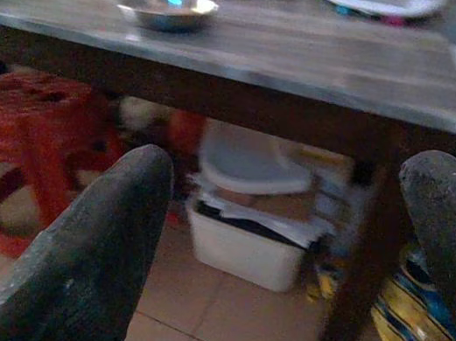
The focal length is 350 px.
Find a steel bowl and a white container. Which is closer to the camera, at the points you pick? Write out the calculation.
Steel bowl: pixel (187, 15), depth ≈ 46.9 cm
White container: pixel (268, 262), depth ≈ 87.7 cm
Compare the depths: 46.9 < 87.7
Closer: steel bowl
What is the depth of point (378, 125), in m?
0.382
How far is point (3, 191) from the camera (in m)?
0.927
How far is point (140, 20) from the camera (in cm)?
46.5
